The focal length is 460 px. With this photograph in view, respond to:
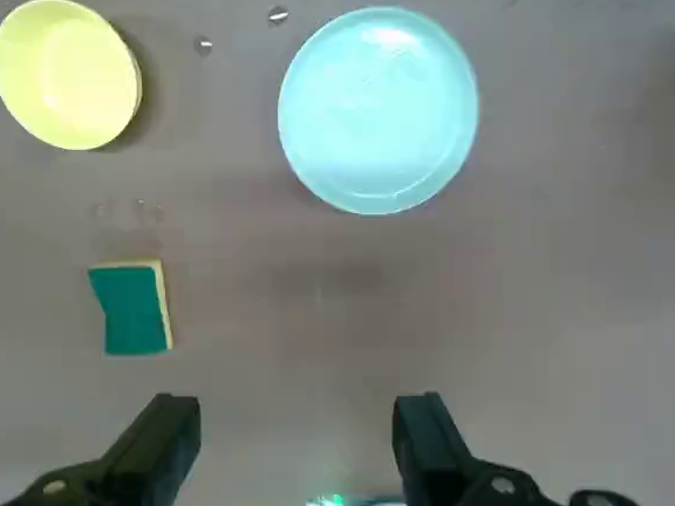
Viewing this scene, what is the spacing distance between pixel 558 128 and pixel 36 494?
19.02 inches

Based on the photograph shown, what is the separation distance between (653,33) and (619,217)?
0.569 ft

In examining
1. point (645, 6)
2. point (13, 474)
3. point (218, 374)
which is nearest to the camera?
point (645, 6)

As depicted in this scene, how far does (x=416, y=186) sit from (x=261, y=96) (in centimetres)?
17.3

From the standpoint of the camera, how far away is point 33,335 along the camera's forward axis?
0.506 meters

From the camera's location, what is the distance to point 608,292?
507 mm

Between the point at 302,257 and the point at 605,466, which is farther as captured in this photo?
the point at 605,466

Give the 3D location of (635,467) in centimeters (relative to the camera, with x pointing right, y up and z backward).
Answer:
(39.2, -28.3, -59.5)

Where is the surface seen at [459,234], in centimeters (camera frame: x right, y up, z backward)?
(12.9, 1.9, -48.0)

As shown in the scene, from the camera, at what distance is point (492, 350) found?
20.79 inches

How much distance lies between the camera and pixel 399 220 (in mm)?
473

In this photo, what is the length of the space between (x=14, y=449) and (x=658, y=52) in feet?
2.764

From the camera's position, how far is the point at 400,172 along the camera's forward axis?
45.0 centimetres

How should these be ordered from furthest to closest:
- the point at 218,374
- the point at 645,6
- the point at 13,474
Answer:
the point at 13,474
the point at 218,374
the point at 645,6

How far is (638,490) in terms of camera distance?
60.8 centimetres

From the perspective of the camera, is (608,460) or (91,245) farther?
(608,460)

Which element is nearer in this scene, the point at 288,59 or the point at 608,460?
the point at 288,59

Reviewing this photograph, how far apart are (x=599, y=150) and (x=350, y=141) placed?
0.813 ft

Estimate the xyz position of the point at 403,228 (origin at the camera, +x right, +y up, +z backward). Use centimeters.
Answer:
(6.9, 2.5, -47.6)

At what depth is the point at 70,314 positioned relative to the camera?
0.499 meters

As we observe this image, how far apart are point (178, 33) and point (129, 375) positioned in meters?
0.379

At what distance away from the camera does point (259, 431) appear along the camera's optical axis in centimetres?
55.9

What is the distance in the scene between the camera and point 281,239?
47.6 cm
